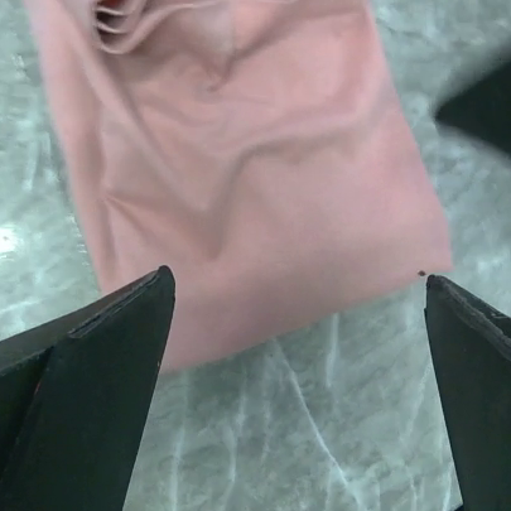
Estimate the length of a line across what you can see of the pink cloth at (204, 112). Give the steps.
Real span ≈ 18.4 cm
Endpoints: (64, 151), (385, 62)
Apparent span = √((385 − 64)² + (151 − 62)²) = 333 px
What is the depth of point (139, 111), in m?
0.235
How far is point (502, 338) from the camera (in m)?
0.094
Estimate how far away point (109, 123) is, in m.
0.237
